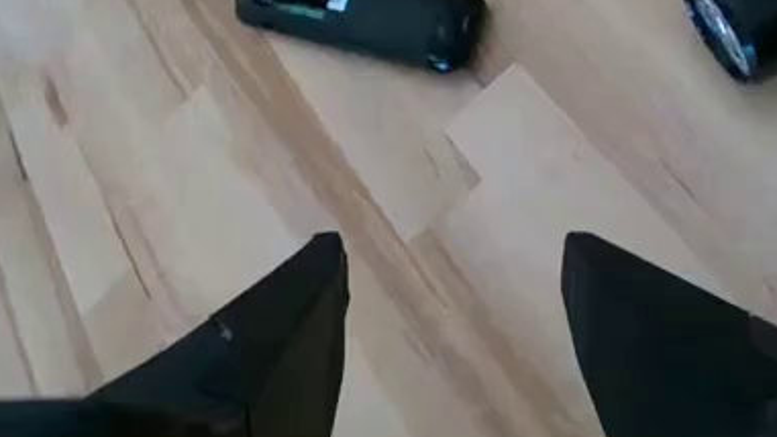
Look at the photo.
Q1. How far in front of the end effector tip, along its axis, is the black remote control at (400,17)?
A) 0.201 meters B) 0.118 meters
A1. A) 0.201 meters

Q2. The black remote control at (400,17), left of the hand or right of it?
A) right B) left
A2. B) left

